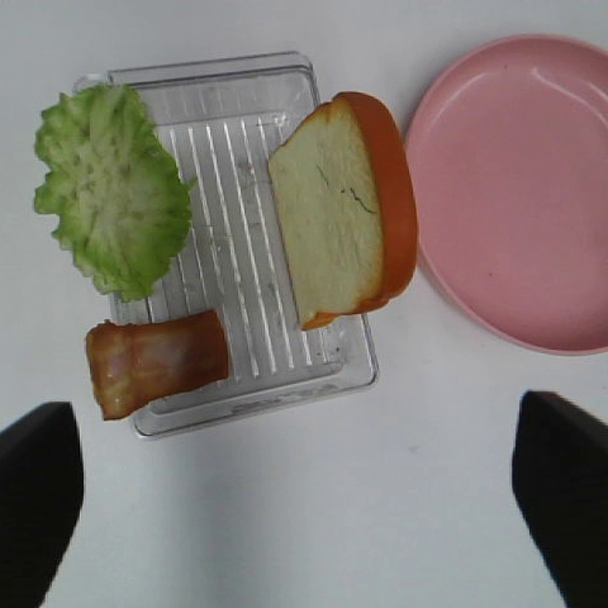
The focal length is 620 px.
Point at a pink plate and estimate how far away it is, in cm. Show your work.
Position in the image: (554, 165)
Edge pixels: (535, 35), (580, 353)
Span in pixels = sqrt((580 - 535)^2 + (353 - 35)^2) = 321 px
True span: about 21.1 cm
Depth = focal length * true span / span in pixels = 620 * 21.1 / 321 = 40.8 cm
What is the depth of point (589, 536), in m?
0.095
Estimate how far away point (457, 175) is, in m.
0.418
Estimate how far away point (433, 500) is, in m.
0.385
